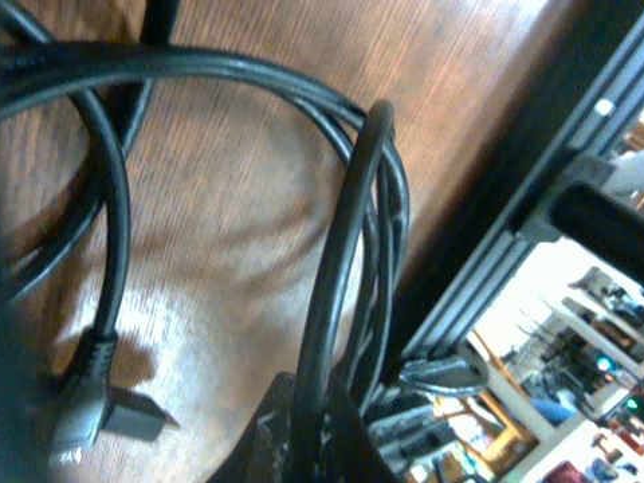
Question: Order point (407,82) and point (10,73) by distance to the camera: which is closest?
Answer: Weighing point (407,82) against point (10,73) for camera distance, the nearer is point (10,73).

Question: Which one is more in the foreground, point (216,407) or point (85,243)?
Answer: Of point (216,407) and point (85,243), nearest the camera position is point (85,243).

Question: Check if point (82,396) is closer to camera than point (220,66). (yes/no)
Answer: No

